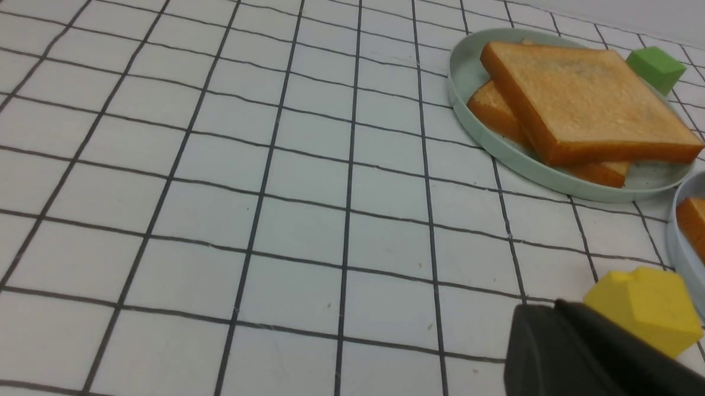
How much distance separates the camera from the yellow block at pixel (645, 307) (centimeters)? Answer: 24.5 cm
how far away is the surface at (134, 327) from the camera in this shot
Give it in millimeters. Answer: 216 mm
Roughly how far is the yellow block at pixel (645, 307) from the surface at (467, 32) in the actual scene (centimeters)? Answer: 29.5 cm
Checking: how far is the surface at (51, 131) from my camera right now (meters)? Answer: 0.279 m
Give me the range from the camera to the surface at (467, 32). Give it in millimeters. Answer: 467 mm
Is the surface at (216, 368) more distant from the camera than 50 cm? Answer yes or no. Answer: no
